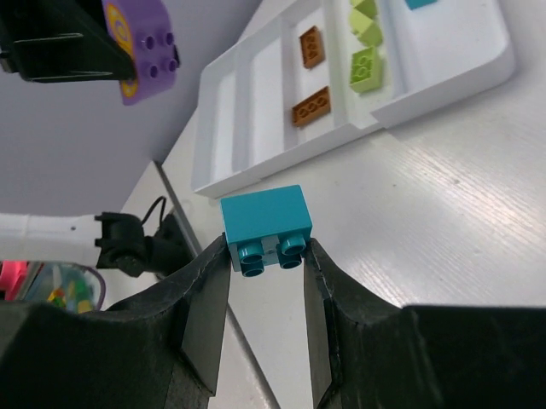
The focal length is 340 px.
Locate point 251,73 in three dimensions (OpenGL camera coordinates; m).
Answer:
(-0.052, 0.235, -0.608)

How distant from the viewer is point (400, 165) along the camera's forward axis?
1.205 ft

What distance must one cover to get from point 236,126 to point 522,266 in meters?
0.428

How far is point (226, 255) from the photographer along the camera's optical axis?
0.128 meters

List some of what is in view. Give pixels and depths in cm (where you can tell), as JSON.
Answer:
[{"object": "tray", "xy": [256, 162]}, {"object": "teal lego", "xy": [266, 220], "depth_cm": 12.7}]

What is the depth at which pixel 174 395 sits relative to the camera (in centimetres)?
7.5

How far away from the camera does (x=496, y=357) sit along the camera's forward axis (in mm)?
30

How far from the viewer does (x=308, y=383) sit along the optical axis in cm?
37.4

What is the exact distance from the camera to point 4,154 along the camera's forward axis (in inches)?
25.20

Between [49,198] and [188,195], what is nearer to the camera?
[188,195]

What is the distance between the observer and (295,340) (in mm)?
401

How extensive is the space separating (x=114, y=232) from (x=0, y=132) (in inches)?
13.62

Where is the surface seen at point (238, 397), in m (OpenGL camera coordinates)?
(-0.054, -0.254, -0.432)

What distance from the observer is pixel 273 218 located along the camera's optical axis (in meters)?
0.128

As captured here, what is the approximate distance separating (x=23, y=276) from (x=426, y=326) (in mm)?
1530

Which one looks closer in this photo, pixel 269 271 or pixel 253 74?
pixel 269 271

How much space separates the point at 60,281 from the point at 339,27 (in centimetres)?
86.8

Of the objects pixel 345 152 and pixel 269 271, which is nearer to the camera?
pixel 345 152
